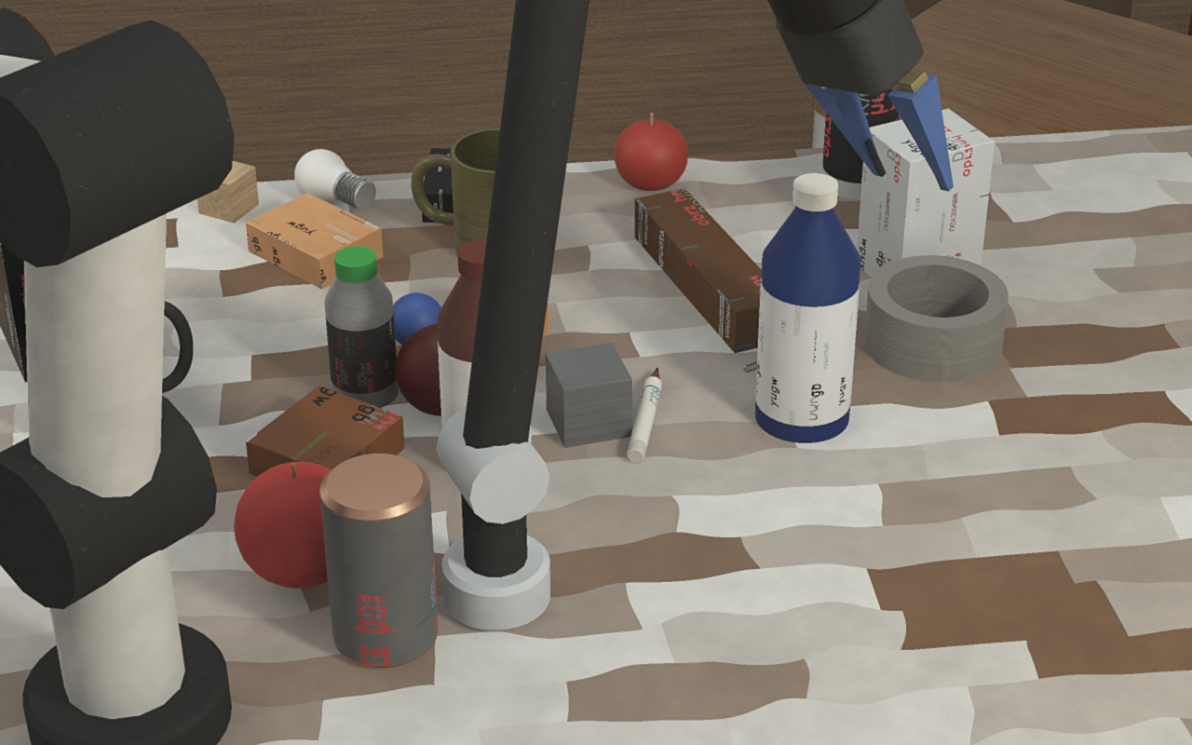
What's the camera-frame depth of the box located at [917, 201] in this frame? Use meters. about 1.67 metres
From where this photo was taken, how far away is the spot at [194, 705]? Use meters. about 1.28 metres
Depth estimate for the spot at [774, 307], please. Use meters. about 1.51 metres
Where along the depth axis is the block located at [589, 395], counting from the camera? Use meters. about 1.53 metres
